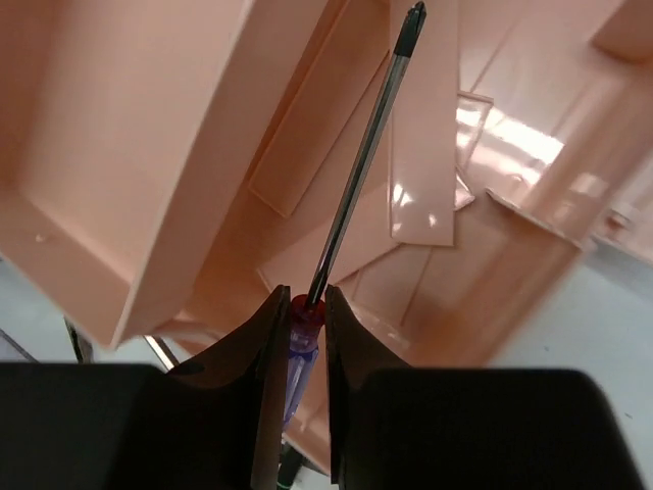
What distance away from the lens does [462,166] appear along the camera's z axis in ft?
0.83

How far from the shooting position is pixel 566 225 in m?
0.16

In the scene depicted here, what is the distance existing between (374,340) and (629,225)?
0.410 feet

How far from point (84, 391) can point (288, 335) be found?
90 millimetres

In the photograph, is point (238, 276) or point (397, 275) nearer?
point (397, 275)

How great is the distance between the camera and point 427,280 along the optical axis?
0.910 ft

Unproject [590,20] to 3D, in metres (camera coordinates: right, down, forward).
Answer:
(0.148, -0.129, 0.221)

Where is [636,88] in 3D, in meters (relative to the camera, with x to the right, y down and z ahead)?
(0.176, -0.093, 0.225)

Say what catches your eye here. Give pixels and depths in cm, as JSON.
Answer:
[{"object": "screwdriver", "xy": [356, 174], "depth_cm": 12.8}]

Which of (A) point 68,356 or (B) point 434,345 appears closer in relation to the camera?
(B) point 434,345

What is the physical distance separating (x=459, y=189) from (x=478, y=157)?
0.02 metres

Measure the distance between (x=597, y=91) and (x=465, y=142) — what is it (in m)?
0.08

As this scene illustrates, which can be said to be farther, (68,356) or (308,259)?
(68,356)

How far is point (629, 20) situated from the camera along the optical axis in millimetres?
190

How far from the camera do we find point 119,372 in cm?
3.4

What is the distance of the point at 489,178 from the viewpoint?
25.0 cm

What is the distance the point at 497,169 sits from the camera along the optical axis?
248mm

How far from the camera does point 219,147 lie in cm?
15.8
